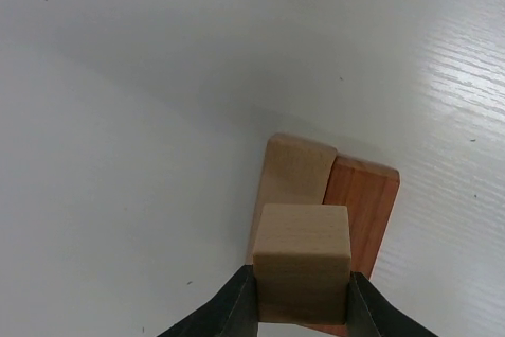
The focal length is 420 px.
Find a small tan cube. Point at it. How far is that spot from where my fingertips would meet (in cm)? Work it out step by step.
Where the fingertips would meet: at (300, 277), depth: about 14.9 cm
Small tan cube: at (302, 246), depth: about 12.9 cm
Ahead = object depth - fingertip depth = 12.9 - 14.9 = -2.0 cm
Right of the fingertips: about 0.1 cm
Down from the fingertips: about -1.3 cm
Straight-line distance = sqrt(ahead^2 + right^2 + down^2) = sqrt((-2.0)^2 + 0.1^2 + (-1.3)^2) = 2.4 cm
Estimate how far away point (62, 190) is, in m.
0.225
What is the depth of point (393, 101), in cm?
17.7
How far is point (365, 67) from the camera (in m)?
0.173
